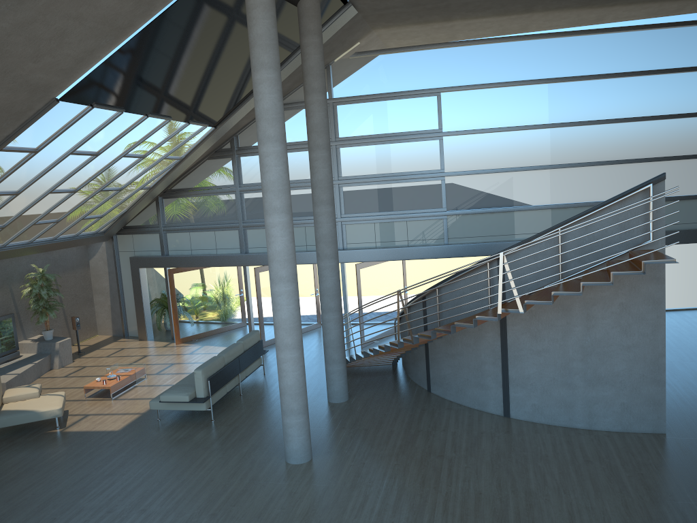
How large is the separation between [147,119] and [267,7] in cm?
409

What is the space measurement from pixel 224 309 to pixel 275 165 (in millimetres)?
9509

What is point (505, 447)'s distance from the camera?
332 inches

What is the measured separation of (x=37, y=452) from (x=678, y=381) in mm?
10672

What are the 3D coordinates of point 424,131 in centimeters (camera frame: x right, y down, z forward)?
(171, -292, 1359)

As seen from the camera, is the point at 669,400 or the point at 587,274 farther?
the point at 669,400

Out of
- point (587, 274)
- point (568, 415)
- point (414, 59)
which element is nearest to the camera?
point (587, 274)

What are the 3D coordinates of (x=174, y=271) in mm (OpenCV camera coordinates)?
(-4451, 253, 15448)

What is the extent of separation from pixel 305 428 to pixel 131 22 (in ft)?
19.1

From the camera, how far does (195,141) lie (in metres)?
13.3

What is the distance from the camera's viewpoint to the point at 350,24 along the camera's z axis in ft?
40.1

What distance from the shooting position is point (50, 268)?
51.2 feet

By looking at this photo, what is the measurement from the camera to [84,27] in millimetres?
7273

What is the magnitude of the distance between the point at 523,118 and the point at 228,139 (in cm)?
693

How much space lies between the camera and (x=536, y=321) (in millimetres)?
8932

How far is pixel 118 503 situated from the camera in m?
7.62

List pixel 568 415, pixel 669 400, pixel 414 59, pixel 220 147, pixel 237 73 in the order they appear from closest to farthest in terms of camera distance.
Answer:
pixel 568 415
pixel 669 400
pixel 237 73
pixel 414 59
pixel 220 147

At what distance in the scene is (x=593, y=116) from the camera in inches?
522

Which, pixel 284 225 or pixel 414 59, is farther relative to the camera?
pixel 414 59

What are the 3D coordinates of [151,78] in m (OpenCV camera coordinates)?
(-3.06, -2.84, 9.38)

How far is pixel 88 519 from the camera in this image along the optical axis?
729 cm

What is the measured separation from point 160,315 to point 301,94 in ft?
26.7
